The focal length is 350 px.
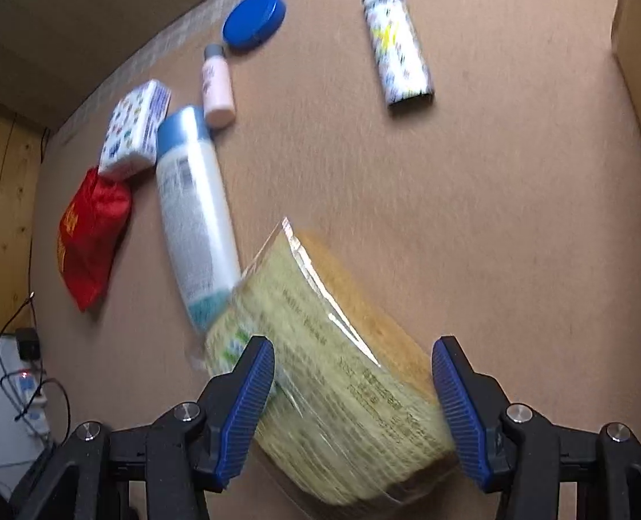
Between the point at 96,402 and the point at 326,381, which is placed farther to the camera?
the point at 96,402

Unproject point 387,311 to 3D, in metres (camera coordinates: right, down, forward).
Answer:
(0.029, 0.023, 0.151)

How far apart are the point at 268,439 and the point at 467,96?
171 millimetres

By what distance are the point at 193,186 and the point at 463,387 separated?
0.550 feet

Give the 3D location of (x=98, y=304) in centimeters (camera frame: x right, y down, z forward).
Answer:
(-22.6, 4.5, 30.6)

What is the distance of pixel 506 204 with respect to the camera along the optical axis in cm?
12.7

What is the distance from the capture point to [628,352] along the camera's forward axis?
0.095 meters

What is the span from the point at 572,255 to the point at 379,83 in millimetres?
121

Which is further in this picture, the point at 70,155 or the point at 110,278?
the point at 70,155

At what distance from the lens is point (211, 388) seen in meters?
0.094

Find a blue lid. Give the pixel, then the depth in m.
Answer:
(253,19), 0.198 m

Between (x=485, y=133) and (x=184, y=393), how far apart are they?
240 millimetres

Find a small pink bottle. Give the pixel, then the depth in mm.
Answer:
(217, 84), 204 mm

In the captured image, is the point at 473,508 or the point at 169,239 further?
the point at 169,239

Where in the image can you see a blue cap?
(183, 129)

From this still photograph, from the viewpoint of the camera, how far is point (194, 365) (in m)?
0.217

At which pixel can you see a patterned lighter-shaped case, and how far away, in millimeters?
[396,46], 145 millimeters

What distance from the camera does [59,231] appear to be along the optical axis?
0.267 m

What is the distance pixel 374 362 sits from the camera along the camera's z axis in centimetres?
11.2

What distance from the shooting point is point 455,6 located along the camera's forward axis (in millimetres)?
139

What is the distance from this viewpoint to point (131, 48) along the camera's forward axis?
322 millimetres
